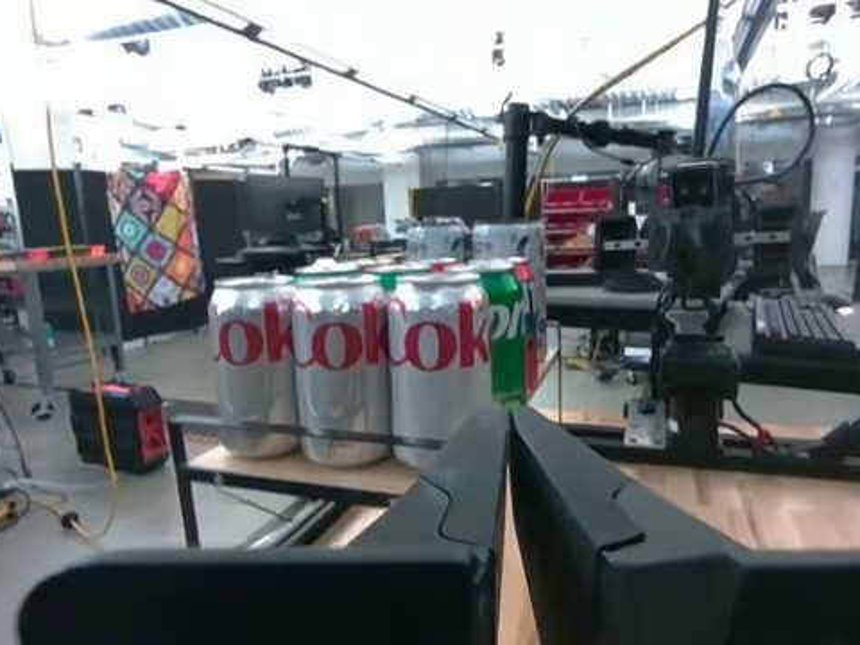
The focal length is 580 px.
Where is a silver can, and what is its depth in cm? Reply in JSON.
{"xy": [337, 305], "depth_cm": 35.9}
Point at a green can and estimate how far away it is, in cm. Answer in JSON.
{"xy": [502, 285], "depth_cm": 41.9}
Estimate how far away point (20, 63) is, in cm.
423.2
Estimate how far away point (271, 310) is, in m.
0.380
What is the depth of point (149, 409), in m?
2.733
